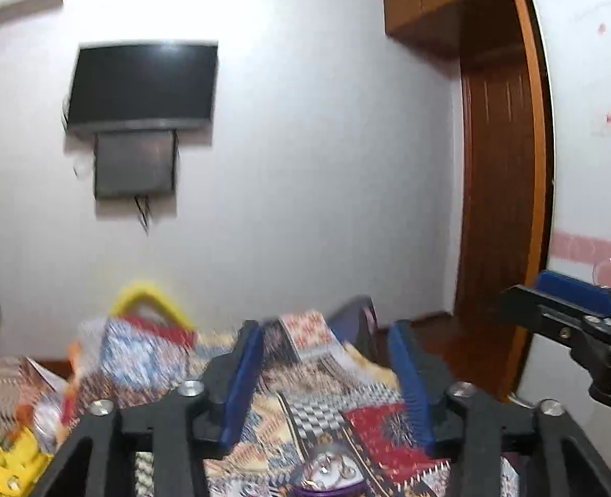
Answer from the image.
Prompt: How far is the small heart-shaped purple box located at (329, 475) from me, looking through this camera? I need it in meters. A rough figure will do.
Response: 0.35 m

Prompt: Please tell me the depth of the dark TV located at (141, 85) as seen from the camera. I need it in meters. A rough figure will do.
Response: 1.17 m

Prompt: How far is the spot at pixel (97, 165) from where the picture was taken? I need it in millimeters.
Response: 1155 mm

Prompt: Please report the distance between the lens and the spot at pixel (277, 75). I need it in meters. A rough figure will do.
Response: 1.48 m

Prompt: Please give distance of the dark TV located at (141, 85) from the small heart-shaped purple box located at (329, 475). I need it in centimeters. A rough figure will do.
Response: 154 cm

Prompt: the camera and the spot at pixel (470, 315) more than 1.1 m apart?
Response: Yes

